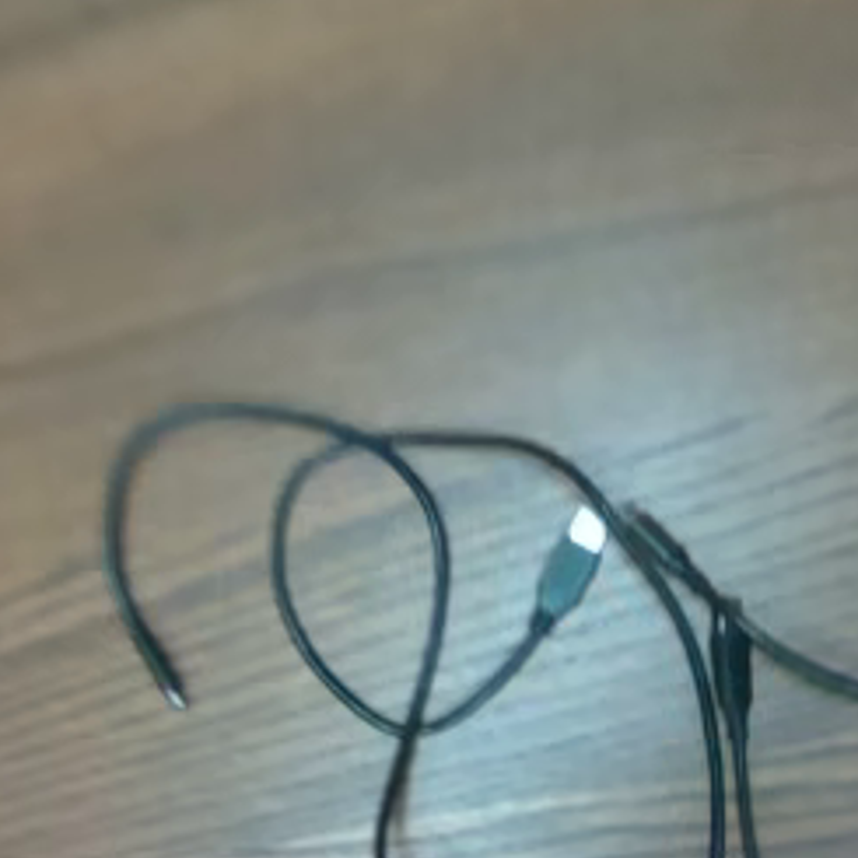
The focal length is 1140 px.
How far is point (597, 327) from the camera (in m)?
0.45
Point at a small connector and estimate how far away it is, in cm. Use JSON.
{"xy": [572, 558], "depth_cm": 42.2}
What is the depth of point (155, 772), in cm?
43.1
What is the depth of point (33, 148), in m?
0.52
